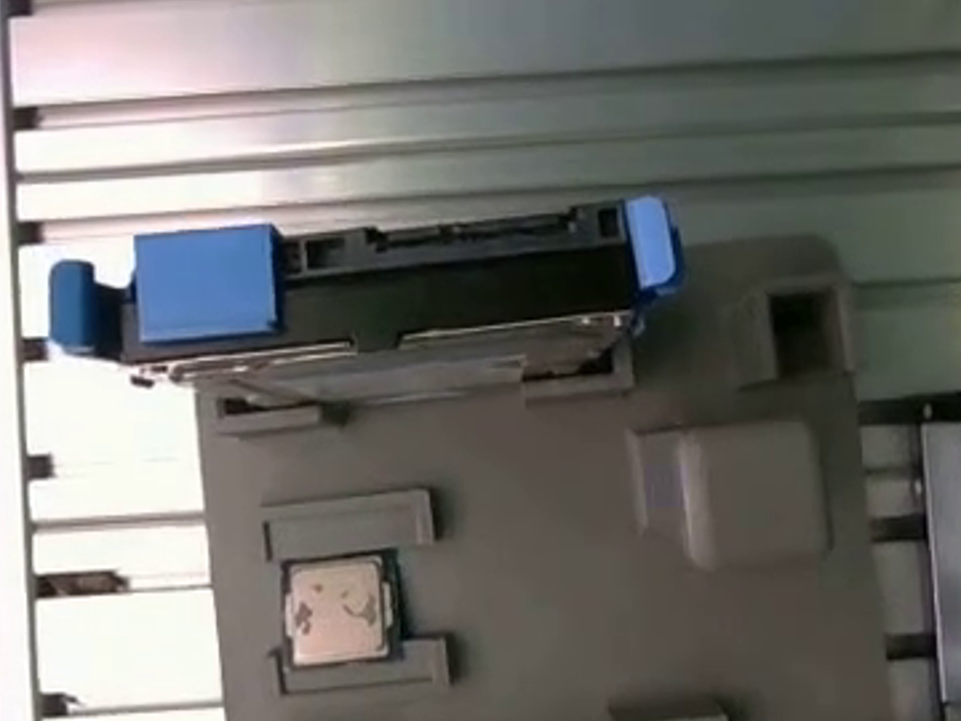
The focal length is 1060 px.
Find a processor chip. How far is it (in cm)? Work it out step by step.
Position in the image: (337, 607)
Edges: (287, 617), (390, 605)
Apparent size = √((390 - 287)² + (617 - 605)²) = 104 px
Actual size ≈ 3.3 cm
Distance from the camera = focal length · actual size / apparent size = 1060 · 3.3 / 104 = 33.6 cm
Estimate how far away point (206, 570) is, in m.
0.351
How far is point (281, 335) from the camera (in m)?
0.202
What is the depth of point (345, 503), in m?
0.334
